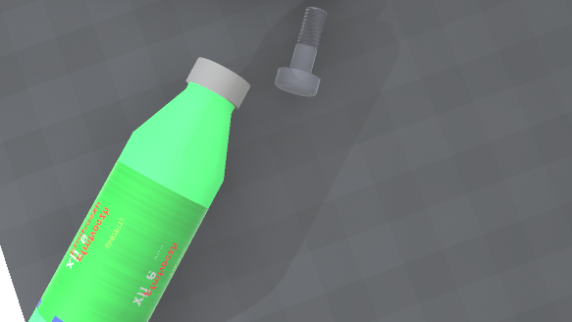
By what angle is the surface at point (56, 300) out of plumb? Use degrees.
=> 54
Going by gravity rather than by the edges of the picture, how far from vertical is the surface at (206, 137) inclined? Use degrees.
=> 53
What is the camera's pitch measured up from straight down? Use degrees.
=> 5
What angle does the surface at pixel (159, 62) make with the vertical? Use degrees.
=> 90
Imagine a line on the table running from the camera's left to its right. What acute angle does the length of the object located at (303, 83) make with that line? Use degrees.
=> 75
